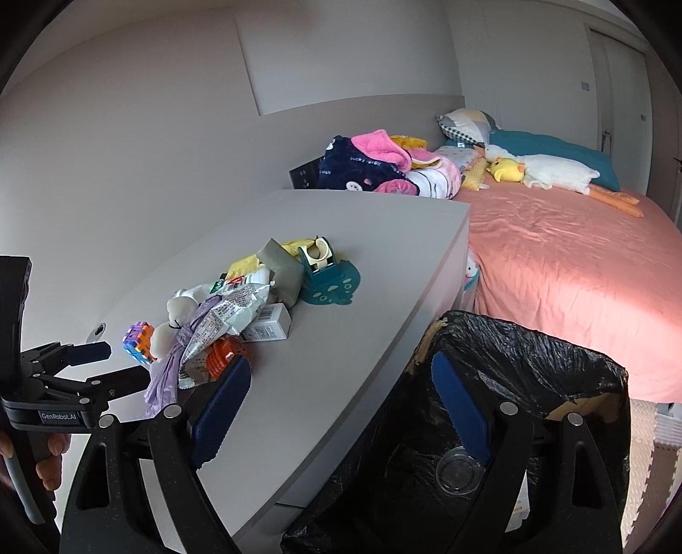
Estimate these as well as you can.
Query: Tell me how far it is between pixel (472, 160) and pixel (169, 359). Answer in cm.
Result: 159.3 centimetres
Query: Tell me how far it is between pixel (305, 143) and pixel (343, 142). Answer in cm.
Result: 12.1 centimetres
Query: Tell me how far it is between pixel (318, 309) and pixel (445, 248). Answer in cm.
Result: 17.8 centimetres
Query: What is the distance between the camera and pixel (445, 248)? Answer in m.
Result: 0.316 metres
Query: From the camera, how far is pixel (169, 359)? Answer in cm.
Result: 21.3 centimetres
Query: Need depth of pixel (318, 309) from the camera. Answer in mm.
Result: 278 millimetres
